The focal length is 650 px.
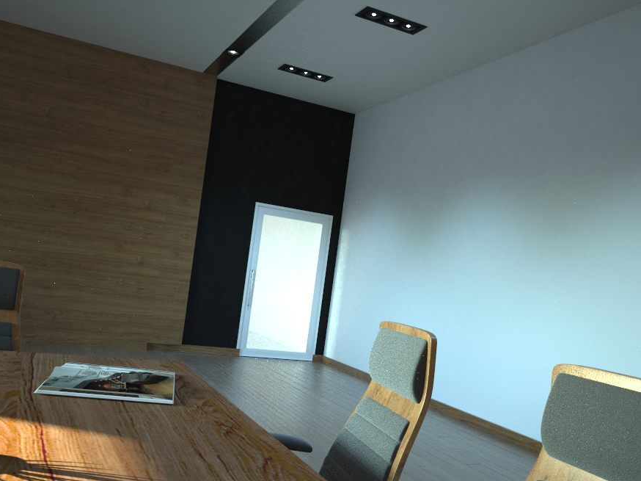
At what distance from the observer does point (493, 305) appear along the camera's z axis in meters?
6.23

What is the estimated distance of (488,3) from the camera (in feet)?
18.3

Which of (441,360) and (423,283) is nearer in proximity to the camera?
(441,360)

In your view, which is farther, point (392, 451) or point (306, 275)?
point (306, 275)

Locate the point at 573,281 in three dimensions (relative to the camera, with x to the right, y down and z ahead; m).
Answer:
(2.11, 0.34, 5.35)

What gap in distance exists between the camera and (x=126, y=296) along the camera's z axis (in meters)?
8.36

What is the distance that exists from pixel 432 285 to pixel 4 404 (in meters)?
5.92

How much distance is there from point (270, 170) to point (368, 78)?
2037mm

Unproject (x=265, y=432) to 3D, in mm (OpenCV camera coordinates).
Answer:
(-151, 522, 1744)

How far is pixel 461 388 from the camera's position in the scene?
6.48m

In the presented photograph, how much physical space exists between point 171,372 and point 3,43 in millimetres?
6834

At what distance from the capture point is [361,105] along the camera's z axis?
9.26 metres

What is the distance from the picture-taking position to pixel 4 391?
6.05ft

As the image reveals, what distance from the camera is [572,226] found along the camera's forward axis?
5464 mm

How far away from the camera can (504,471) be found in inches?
184

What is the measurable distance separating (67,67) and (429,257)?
493cm

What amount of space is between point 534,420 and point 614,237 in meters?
1.70

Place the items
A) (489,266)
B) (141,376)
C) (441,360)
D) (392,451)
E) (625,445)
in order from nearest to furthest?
(625,445), (392,451), (141,376), (489,266), (441,360)

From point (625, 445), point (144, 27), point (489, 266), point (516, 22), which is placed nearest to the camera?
point (625, 445)

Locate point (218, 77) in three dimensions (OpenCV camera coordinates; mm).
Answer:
(-1358, -2176, 8879)

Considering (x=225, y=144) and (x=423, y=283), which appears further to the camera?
(x=225, y=144)

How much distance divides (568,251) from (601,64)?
158 centimetres

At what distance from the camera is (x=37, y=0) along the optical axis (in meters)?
7.01
